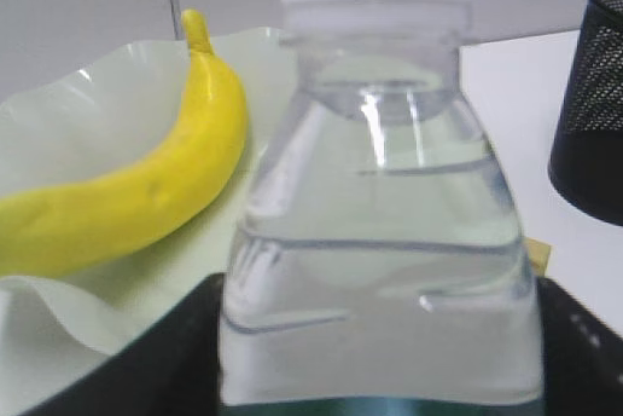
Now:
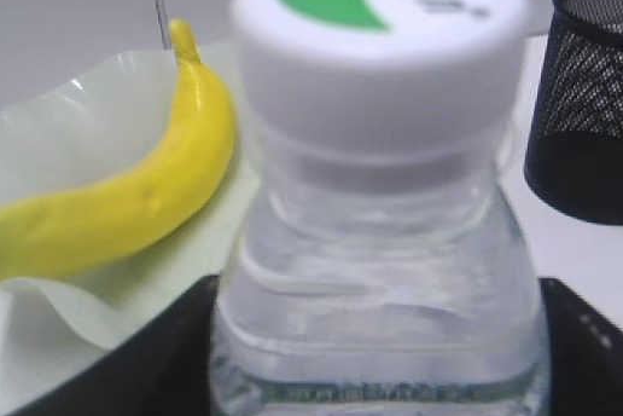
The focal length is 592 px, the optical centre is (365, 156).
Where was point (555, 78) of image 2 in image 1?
[587, 73]
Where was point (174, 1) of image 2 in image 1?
out of view
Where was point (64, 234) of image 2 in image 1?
[64, 229]
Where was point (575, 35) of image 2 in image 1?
[611, 30]
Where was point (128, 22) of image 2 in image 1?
[139, 12]
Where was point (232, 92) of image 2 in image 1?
[244, 85]
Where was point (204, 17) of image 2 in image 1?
[217, 8]
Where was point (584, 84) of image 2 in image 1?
[618, 80]
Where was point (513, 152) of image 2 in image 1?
[536, 153]
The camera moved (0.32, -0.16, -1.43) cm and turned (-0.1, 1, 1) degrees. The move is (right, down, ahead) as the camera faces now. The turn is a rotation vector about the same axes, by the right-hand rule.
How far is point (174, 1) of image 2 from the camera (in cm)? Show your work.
In image 1: out of view, so can't triangulate
Estimated depth ≈ 39.1 cm
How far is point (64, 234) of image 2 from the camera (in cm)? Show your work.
In image 1: (64, 229)
Lens distortion: small
Without the rotation = (64, 229) rotated by (0.1, -1, -1) degrees = (52, 234)
Shift in x = 52 − 64 = -12 px
Pixels from centre = 52 − 365 = -313 px
Depth = (focal length × move right − pixels from centre × move ahead) ÷ shift = (592 × 0.32 − (-313) × (-1.43)) ÷ (-12) = (189.44 − 447.59) ÷ (-12) = -258.15 ÷ (-12) = 21.5 cm
